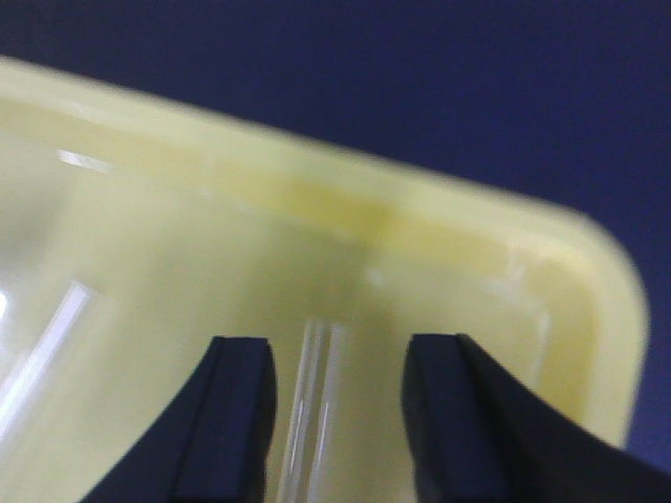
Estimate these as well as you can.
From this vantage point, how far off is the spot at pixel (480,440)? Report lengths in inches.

Around 3.0 inches.

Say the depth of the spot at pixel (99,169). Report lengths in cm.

I'd estimate 25.3 centimeters.

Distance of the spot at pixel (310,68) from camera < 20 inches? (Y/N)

Y.

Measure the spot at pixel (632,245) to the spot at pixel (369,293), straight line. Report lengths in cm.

11.2 centimeters or so.

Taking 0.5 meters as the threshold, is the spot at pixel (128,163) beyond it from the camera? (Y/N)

N.

